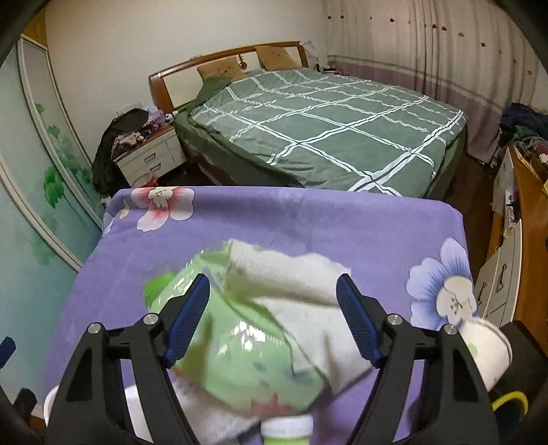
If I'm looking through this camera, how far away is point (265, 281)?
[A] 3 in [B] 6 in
[B] 6 in
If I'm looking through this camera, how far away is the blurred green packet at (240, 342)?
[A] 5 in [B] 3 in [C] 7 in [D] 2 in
[A] 5 in
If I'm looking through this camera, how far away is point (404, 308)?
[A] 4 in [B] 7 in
[B] 7 in
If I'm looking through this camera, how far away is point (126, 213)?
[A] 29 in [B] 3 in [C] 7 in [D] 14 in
[D] 14 in
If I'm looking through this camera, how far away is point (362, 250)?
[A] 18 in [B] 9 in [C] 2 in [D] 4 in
[B] 9 in
